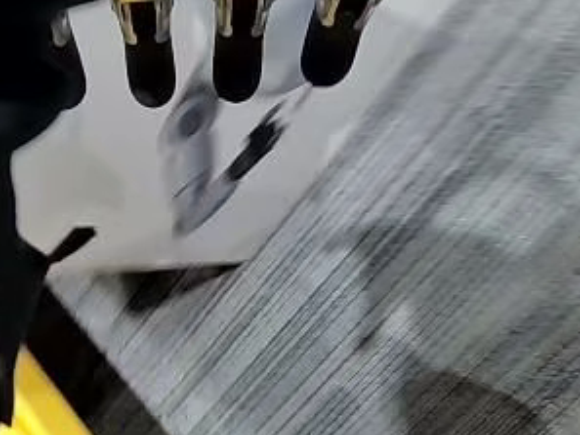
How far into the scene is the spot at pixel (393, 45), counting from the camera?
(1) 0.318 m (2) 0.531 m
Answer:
2
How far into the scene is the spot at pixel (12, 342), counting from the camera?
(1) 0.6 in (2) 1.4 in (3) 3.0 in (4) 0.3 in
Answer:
3
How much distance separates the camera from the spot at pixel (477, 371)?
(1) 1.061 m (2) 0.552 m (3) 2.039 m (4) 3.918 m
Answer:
2
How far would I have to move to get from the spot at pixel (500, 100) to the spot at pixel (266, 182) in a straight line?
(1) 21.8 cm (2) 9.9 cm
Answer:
1
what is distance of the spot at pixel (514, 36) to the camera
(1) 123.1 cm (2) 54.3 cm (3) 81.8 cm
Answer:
2
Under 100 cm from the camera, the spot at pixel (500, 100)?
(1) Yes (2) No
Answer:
1
